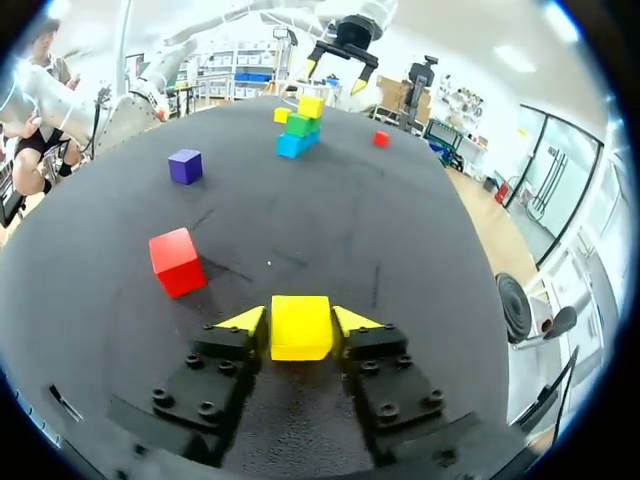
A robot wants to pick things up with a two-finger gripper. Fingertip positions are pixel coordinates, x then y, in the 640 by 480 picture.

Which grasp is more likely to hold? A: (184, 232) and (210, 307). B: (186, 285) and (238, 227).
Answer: A

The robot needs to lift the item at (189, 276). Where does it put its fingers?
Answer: [[148, 282], [212, 257]]

